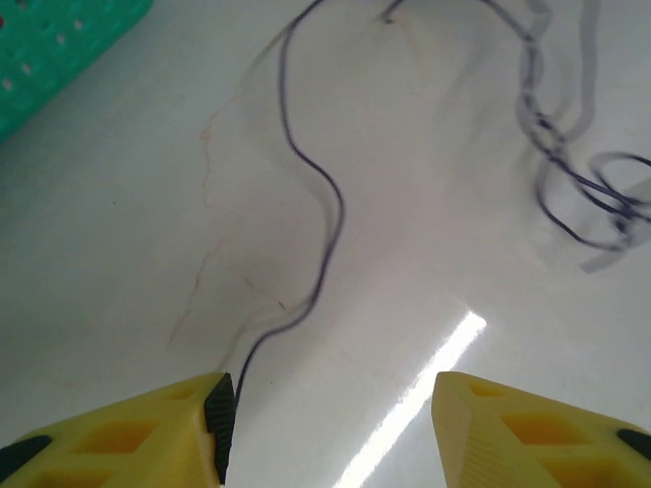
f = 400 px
To reach the green basket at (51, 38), the hand has to go left.
The z-distance from the camera to the green basket is 11.8 cm.
In image space, the end effector points at the green basket after moving up.
